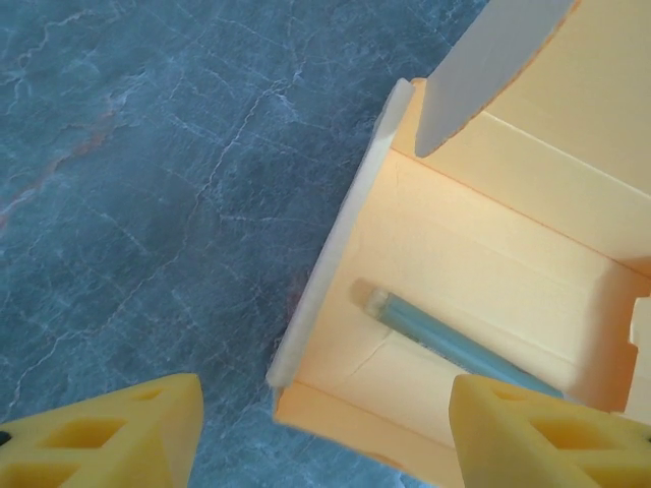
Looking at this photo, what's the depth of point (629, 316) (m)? 0.168 meters
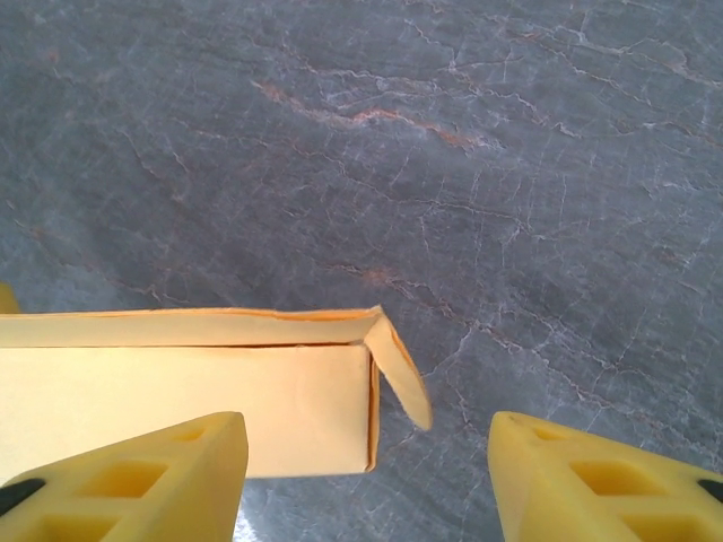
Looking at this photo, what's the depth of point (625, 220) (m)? 0.234 meters
